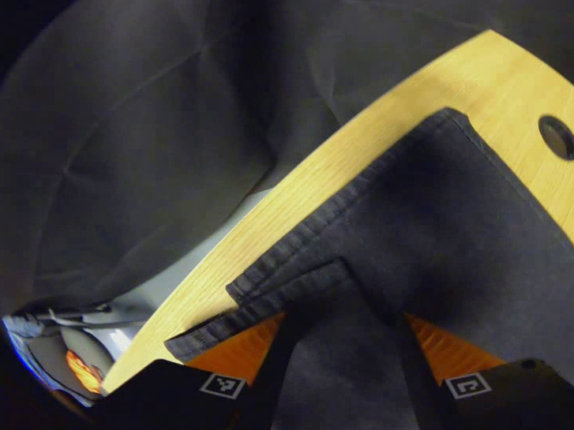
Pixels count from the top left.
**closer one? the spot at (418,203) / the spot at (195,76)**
The spot at (418,203)

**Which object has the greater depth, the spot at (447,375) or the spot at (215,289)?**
The spot at (215,289)

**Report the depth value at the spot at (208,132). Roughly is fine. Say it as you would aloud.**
Forty-seven centimetres

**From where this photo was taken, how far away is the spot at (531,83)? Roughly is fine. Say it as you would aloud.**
Thirteen centimetres

